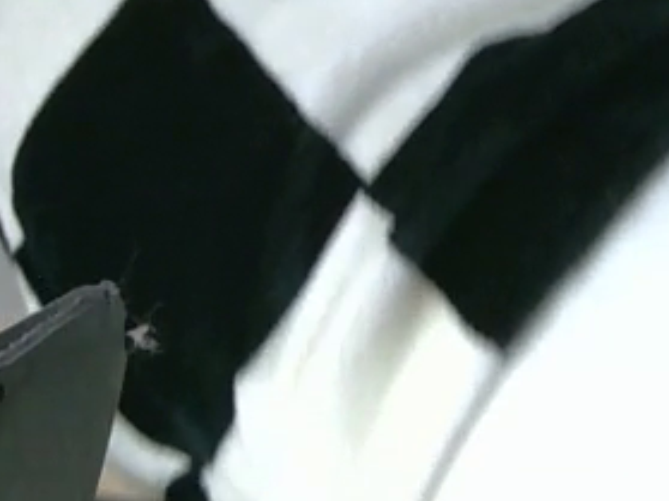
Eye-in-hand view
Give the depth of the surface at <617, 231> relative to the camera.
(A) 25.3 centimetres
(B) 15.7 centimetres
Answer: (A) 25.3 centimetres
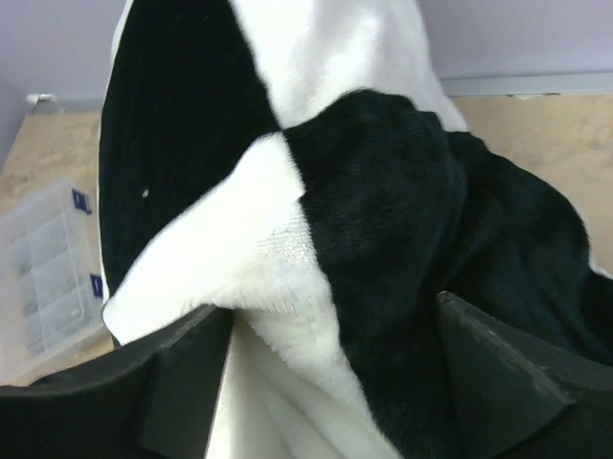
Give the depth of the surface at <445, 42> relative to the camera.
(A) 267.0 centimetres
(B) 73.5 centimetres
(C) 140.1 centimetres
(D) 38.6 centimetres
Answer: (D) 38.6 centimetres
